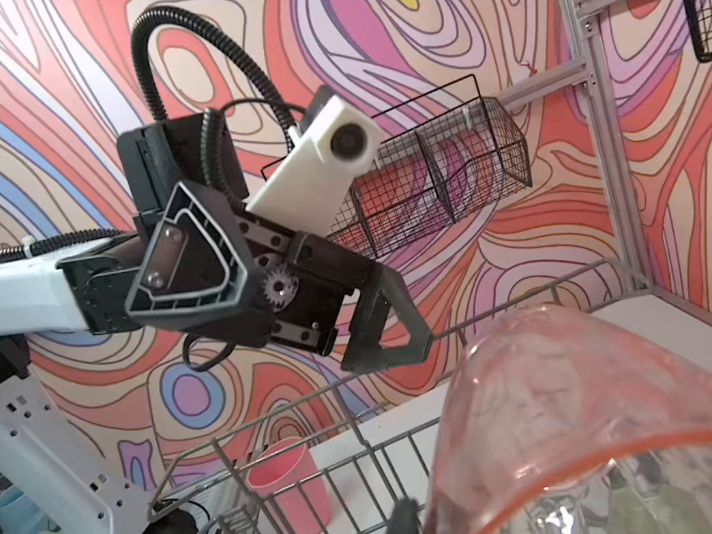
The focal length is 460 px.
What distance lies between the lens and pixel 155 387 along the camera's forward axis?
2.682ft

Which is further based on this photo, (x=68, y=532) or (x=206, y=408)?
(x=206, y=408)

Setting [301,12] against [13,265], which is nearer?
[13,265]

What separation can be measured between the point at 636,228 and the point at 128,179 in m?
0.768

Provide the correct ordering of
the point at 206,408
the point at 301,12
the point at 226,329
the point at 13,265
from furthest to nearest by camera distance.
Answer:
the point at 206,408
the point at 301,12
the point at 13,265
the point at 226,329

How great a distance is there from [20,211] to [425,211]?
59.7 centimetres

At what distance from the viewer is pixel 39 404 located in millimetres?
494

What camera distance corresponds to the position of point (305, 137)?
0.263 metres

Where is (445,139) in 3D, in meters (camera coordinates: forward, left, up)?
(0.707, -0.145, 0.189)

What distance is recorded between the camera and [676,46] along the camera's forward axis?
52.9cm

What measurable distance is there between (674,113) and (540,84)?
7.96 inches

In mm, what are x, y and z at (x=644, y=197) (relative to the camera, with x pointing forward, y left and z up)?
(706, -488, 110)

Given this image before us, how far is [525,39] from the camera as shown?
2.268 feet

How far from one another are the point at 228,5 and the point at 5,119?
341mm

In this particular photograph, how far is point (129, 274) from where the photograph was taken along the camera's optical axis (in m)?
0.338

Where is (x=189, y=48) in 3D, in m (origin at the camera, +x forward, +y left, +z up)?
(0.691, 0.228, 0.292)

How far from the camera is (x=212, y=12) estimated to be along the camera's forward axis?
0.680 metres

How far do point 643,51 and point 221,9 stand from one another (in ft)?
1.968

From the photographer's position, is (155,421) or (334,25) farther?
(155,421)

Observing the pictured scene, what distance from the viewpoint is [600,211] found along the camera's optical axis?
765mm

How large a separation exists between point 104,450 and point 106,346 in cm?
18.0

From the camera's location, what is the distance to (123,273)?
1.111ft

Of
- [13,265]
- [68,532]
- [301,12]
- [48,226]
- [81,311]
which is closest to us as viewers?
[81,311]
